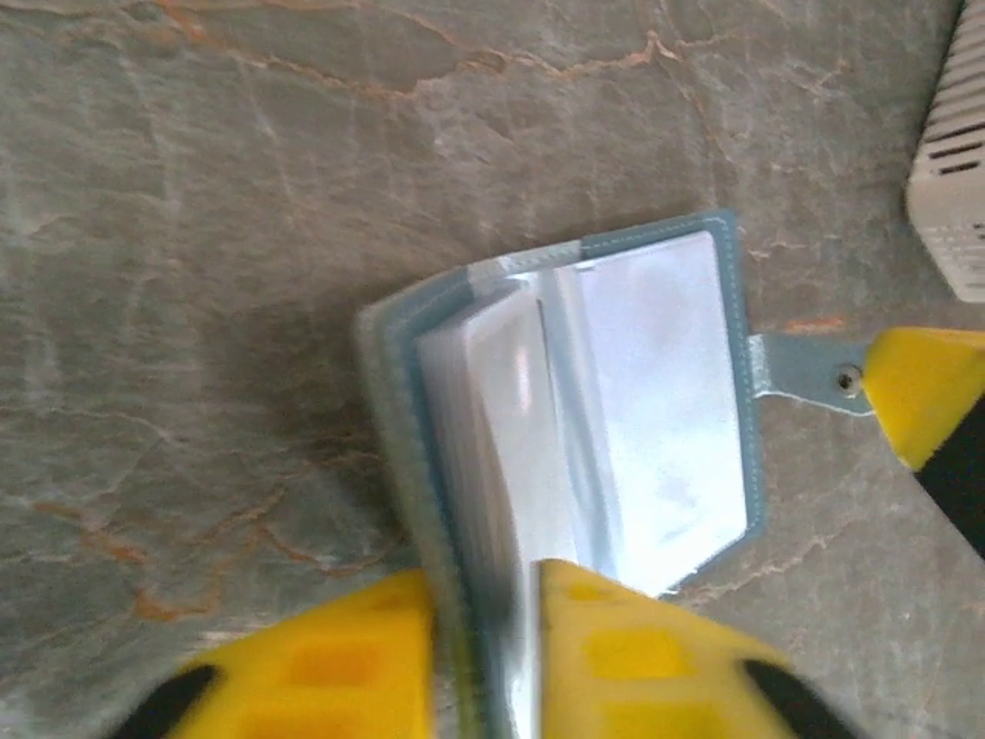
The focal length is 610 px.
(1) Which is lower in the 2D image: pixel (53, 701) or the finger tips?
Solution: Pixel (53, 701).
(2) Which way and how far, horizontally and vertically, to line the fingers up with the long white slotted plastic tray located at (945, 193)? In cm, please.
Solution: Right 18.4 cm, up 3.1 cm.
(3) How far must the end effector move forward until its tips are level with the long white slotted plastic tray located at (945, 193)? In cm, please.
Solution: 18.5 cm.
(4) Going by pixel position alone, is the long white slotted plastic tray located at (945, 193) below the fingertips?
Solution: No.
